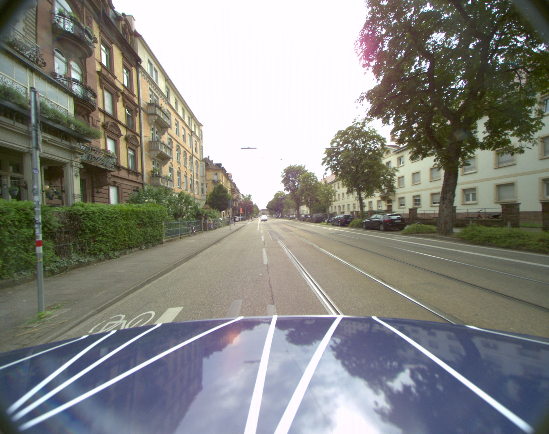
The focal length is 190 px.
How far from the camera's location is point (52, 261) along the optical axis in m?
5.32

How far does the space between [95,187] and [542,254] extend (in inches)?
900

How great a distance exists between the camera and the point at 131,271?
19.9ft

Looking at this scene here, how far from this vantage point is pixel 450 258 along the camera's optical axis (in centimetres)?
658

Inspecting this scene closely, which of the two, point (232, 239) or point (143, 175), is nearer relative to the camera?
point (232, 239)

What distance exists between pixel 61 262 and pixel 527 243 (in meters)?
15.5

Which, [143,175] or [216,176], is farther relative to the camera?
[216,176]

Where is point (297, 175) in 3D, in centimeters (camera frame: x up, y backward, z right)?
(1099, -4826, 538)

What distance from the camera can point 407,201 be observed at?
27019 mm

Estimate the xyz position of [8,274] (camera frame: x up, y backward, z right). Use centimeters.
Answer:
(-121, -425, -589)

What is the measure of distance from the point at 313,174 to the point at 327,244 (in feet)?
108

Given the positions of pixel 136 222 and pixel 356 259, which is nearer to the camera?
pixel 356 259

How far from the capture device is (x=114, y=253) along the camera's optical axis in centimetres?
727

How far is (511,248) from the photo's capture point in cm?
731

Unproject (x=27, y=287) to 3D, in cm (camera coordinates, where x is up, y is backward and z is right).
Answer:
(-161, -455, -585)

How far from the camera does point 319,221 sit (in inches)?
1489

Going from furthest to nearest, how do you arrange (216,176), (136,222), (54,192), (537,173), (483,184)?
(216,176), (483,184), (537,173), (54,192), (136,222)

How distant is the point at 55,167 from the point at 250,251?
11.0 metres

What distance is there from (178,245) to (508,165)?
26.2m

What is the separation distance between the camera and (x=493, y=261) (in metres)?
5.98

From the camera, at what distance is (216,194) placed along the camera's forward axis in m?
41.7

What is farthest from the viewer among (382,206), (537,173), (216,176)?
(216,176)

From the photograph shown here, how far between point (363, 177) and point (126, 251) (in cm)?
1894
